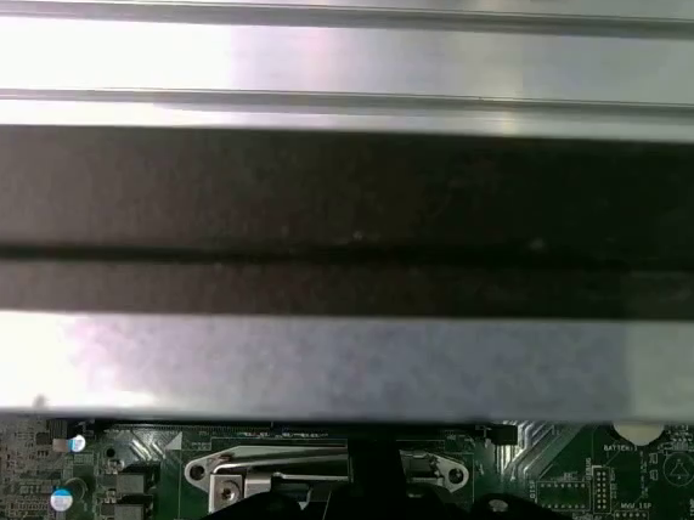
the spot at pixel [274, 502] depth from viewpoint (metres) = 0.103
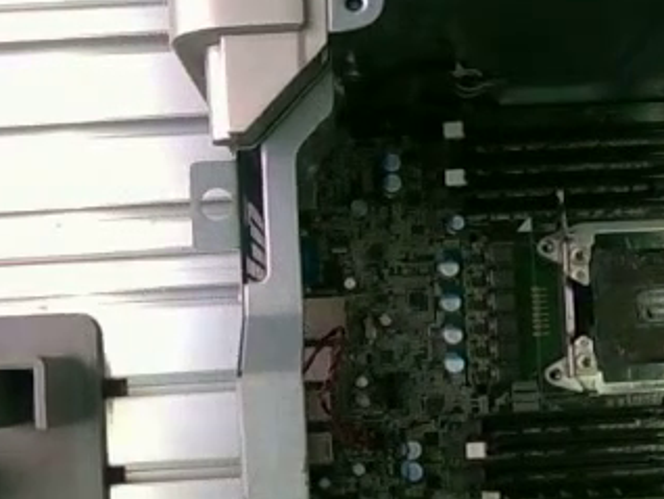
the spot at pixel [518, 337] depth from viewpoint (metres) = 0.356
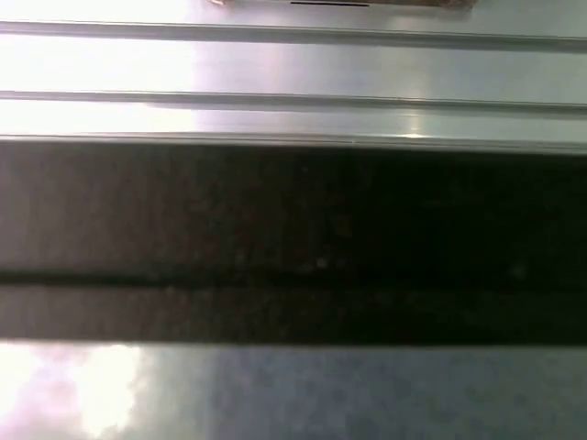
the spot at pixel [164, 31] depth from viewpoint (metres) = 0.202
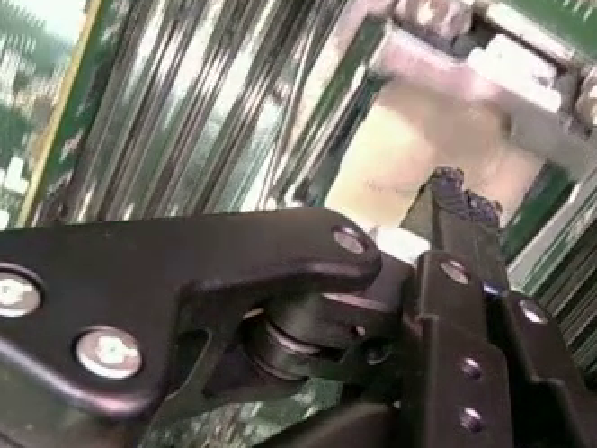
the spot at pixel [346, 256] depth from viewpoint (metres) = 0.109
